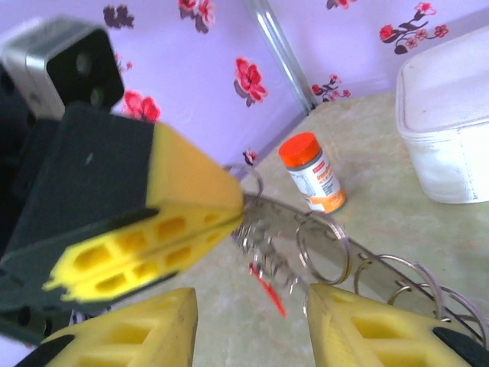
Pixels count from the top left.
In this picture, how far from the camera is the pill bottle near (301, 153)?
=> 36.5 centimeters
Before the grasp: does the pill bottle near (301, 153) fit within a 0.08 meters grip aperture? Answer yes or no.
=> yes
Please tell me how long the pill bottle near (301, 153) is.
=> 11.6 centimeters
